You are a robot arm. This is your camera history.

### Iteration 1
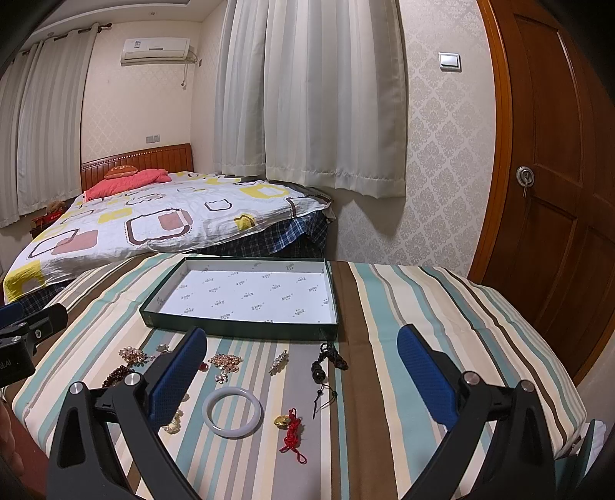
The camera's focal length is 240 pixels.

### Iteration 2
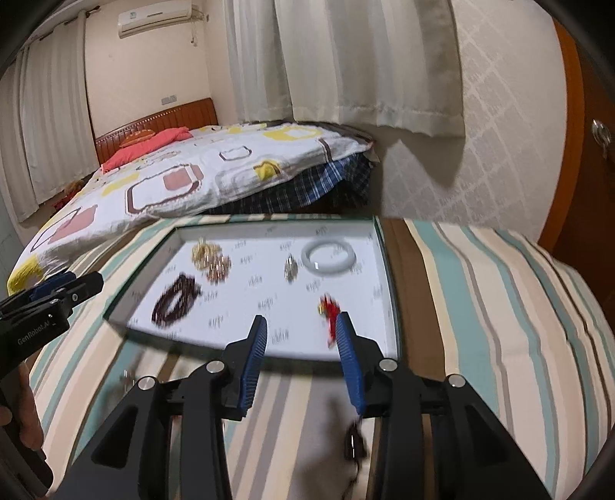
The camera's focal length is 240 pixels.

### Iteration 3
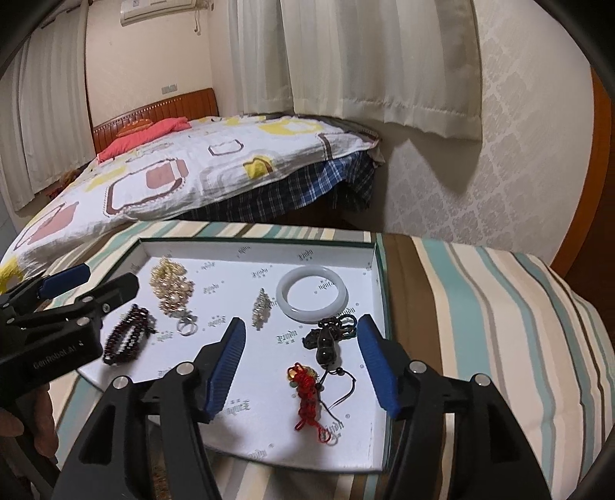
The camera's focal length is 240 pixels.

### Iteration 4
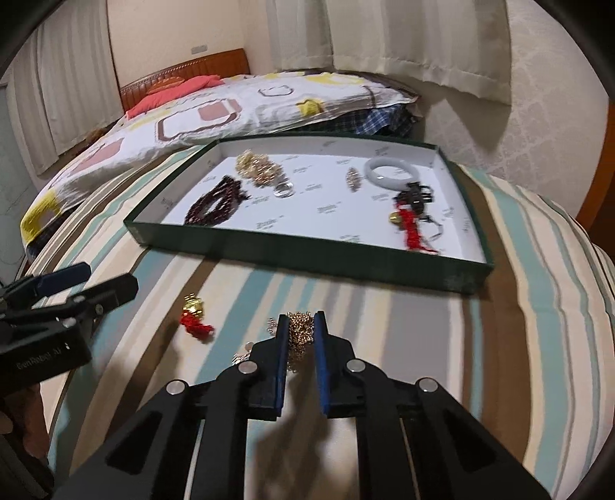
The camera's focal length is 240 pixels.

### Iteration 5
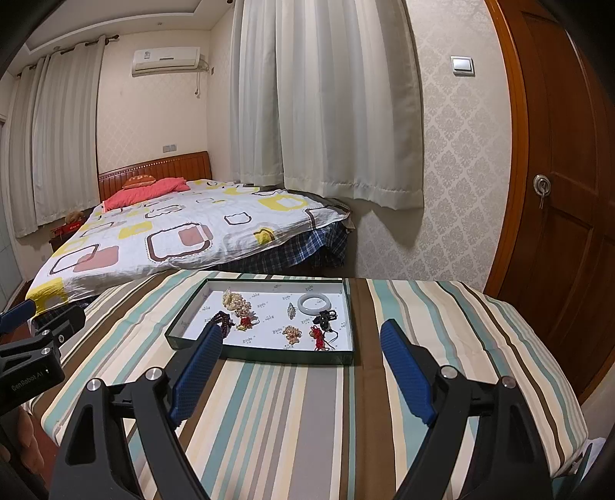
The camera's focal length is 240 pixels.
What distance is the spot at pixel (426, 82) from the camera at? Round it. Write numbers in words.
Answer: Sixty centimetres
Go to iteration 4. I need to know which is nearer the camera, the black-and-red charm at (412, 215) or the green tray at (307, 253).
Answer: The green tray
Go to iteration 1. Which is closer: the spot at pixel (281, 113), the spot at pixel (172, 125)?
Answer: The spot at pixel (281, 113)
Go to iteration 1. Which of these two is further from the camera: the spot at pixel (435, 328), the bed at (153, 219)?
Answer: The bed at (153, 219)
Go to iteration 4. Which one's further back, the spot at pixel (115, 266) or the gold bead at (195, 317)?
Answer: The spot at pixel (115, 266)
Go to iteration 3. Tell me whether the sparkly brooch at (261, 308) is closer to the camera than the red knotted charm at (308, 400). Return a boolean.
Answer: False
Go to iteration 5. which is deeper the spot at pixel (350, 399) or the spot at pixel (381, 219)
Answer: The spot at pixel (381, 219)
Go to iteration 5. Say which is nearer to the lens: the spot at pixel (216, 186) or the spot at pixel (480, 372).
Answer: The spot at pixel (480, 372)
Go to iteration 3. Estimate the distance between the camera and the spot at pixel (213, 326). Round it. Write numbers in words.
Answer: Twenty-one centimetres
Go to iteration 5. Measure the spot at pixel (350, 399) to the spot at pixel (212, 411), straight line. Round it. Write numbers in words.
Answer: Twenty centimetres
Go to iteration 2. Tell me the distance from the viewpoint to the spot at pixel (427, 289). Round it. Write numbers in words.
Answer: Twenty-five centimetres
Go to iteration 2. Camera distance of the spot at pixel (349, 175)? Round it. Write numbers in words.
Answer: Eighty centimetres
